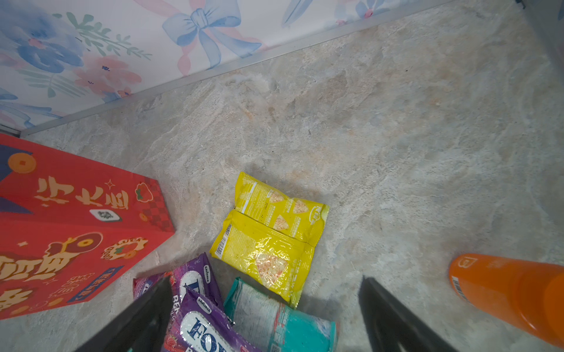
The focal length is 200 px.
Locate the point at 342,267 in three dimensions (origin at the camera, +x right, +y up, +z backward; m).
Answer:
(0.101, -0.113, -0.261)

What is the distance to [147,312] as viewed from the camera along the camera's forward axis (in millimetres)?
70

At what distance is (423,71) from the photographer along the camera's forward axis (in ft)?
0.96

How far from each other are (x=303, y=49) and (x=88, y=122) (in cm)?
52.8

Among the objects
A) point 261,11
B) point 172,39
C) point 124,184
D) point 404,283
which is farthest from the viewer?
point 172,39

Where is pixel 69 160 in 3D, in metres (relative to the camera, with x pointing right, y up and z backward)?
(-0.240, 0.019, -0.240)

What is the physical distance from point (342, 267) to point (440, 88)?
273 mm

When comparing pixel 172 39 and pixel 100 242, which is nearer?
pixel 100 242

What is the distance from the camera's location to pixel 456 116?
266 millimetres

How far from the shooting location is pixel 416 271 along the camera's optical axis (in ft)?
0.78

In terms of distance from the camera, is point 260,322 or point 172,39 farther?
point 172,39

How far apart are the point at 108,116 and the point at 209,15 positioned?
1.080 ft

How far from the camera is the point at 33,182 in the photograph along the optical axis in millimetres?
191

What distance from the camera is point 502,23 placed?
0.28 meters

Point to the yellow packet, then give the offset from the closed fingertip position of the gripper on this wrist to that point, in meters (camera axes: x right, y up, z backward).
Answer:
(268, 235), offset (0.003, -0.023, -0.170)

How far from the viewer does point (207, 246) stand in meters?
0.32

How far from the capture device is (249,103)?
364mm

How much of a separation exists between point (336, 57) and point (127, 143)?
1.469 ft
